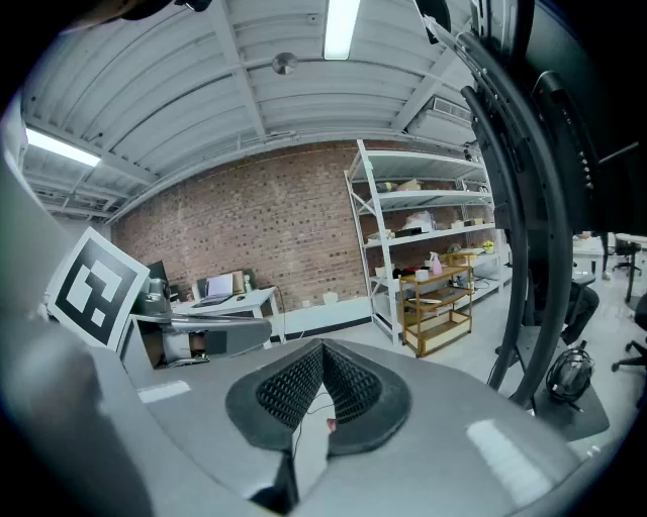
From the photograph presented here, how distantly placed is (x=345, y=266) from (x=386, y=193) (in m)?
0.974

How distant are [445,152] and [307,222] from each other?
8.855 ft

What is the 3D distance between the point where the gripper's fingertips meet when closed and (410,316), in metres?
1.506

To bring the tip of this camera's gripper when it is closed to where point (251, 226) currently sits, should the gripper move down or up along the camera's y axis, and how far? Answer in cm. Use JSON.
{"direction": "up", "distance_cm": 50.1}

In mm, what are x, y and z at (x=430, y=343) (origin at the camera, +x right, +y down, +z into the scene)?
(891, 674, 1036)

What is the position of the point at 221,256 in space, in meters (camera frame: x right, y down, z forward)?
(-1.284, -0.079, 1.730)

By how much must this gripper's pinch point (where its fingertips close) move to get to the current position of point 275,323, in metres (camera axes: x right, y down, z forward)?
(-0.576, 0.685, 1.641)

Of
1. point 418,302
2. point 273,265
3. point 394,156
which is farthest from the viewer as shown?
point 273,265

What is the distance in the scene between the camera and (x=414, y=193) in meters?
1.238

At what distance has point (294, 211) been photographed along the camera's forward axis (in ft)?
5.842

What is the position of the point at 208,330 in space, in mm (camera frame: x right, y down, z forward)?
(-93, 55, 101)

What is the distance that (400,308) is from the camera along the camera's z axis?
1.335 meters

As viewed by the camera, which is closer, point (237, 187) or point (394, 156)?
point (394, 156)

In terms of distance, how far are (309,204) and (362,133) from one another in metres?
1.246

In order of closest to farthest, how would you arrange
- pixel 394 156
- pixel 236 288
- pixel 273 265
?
pixel 394 156 → pixel 236 288 → pixel 273 265

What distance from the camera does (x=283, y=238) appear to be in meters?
1.791

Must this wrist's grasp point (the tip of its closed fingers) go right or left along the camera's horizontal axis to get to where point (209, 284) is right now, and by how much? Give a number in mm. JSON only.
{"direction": "left", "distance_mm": 1262}

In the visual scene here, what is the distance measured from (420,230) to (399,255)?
66.2cm

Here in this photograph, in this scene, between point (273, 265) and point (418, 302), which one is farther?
point (273, 265)

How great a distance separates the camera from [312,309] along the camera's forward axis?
1.856 metres

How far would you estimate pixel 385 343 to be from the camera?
1.392 m

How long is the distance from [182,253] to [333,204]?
85.35 inches

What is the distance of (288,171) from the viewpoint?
1736 mm

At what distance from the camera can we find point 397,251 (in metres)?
1.877

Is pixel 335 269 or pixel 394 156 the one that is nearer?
pixel 394 156

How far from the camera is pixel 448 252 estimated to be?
1.883 metres

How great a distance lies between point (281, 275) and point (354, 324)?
112.6 centimetres
